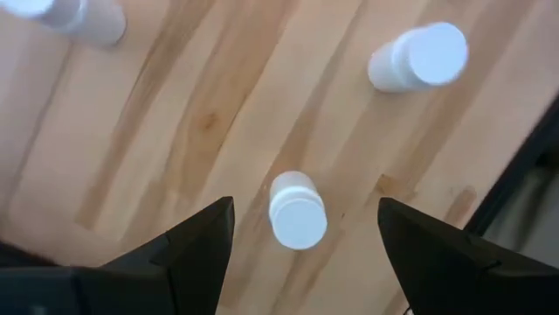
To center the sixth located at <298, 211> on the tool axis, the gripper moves 0.001 meters to the right and 0.046 meters down.
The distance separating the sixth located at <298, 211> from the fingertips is 0.091 meters.
